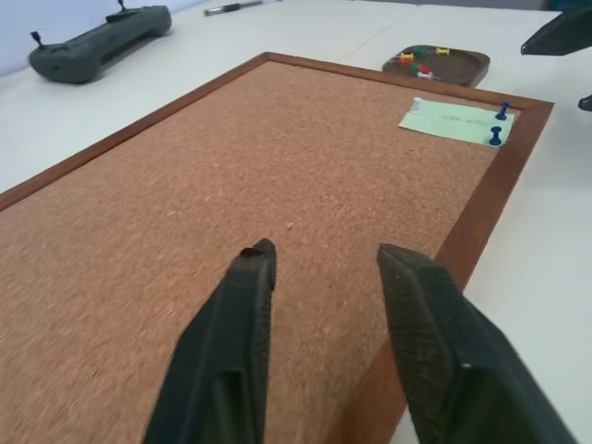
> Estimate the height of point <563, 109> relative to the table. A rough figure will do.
around 0 inches
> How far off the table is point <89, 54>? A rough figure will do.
around 1 inch
